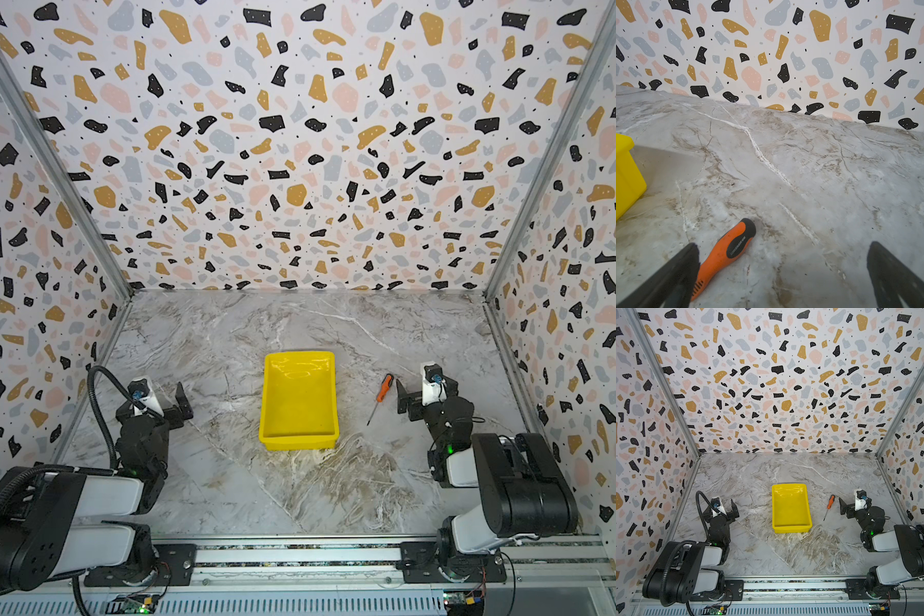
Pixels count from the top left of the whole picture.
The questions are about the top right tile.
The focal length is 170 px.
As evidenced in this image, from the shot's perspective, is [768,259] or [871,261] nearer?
[871,261]

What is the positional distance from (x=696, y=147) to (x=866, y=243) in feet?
0.999

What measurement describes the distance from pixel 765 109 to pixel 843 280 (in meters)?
0.384

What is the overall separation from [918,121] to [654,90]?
0.779 metres

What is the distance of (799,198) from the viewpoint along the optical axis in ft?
0.810

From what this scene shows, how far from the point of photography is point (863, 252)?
0.189m

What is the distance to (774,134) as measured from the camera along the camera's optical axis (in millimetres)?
370

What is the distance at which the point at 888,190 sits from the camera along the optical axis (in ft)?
0.841

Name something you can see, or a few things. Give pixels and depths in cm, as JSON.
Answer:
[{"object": "handle", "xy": [728, 253], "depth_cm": 17.2}]

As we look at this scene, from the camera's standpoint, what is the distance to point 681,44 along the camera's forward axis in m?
0.479

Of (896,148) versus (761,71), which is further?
(761,71)

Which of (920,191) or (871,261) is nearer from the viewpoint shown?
(871,261)

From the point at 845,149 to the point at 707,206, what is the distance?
26.3 centimetres

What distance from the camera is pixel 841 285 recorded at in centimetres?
16.7

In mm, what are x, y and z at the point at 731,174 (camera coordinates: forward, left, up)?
(282, 60, -30)

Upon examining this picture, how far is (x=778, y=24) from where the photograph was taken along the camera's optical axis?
1.300 ft

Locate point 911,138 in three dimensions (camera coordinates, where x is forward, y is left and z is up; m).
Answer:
(0.368, -0.324, 0.032)

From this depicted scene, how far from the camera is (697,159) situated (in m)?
0.308
